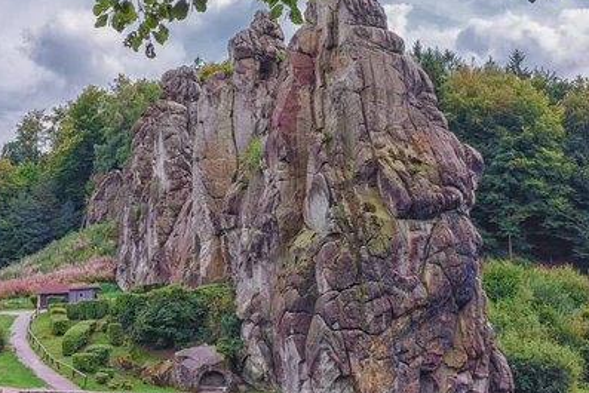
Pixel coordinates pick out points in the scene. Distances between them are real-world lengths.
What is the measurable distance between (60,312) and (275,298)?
2288 cm

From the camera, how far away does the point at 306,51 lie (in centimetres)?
5148

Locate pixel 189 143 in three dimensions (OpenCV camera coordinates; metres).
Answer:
(-9.99, -5.06, 74.44)

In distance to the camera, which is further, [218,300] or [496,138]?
[496,138]

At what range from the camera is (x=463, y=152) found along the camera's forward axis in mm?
49322

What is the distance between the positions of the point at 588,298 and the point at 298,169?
1036 inches

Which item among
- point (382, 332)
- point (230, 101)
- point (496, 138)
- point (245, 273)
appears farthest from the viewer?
point (496, 138)

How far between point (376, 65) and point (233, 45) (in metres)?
16.9

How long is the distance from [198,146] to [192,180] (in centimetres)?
622

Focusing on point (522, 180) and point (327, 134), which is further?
point (522, 180)

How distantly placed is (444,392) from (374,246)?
8.60 metres

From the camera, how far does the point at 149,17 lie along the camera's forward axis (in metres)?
8.12

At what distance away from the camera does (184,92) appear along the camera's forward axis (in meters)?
77.6

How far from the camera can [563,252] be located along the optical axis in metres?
76.6

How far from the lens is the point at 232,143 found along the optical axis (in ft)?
211

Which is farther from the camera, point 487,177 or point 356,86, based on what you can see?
point 487,177

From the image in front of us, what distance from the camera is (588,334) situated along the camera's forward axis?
55.4 m

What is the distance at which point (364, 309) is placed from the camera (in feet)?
140

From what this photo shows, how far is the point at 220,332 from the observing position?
49.5 metres

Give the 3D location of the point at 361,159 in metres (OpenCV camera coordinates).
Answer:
(3.89, -2.17, 46.24)

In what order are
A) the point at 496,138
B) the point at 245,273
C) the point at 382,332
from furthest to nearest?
the point at 496,138 → the point at 245,273 → the point at 382,332

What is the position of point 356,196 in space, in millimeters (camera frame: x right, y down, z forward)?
(3560, -1, 45401)

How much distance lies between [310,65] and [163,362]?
2099 cm
